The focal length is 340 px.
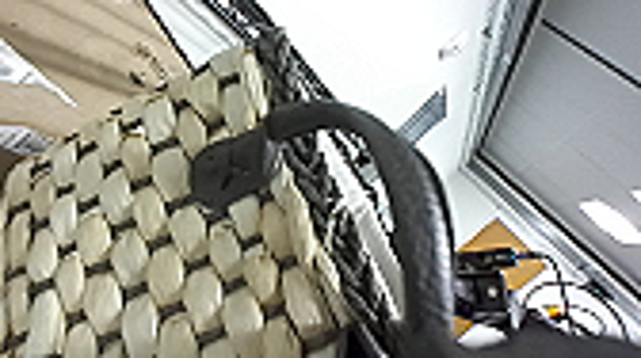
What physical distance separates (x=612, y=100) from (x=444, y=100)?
881 mm

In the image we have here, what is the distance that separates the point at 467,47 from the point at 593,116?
107.2cm

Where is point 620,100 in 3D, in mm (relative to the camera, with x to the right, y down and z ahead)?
(1574, -454, 1757)

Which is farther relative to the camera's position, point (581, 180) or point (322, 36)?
point (581, 180)

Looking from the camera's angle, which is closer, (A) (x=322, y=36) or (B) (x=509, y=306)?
(B) (x=509, y=306)

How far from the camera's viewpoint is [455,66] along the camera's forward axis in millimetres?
1589

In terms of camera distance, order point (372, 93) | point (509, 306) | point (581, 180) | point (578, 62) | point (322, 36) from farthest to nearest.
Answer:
point (581, 180) > point (578, 62) > point (372, 93) > point (322, 36) > point (509, 306)

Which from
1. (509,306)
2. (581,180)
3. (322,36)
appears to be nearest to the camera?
(509,306)

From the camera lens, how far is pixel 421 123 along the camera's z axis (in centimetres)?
186.4

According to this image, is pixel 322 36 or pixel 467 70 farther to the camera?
pixel 467 70

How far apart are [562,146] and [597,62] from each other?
2.900 ft

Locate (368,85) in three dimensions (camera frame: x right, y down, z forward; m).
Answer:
(0.184, -0.363, 1.206)

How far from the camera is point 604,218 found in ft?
8.63

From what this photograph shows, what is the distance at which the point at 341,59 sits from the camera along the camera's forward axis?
99.6cm

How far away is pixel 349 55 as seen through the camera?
1.01m

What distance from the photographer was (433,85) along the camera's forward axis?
1584 millimetres

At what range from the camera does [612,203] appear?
2.45m

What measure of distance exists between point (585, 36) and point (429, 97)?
81.1 centimetres

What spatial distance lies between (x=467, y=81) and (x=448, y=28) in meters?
0.64

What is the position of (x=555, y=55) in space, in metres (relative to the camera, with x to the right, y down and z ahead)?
(1.324, -0.740, 1.881)

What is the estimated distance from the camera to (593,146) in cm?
216.4

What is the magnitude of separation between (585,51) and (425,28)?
3.630 feet

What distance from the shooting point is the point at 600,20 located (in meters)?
1.53
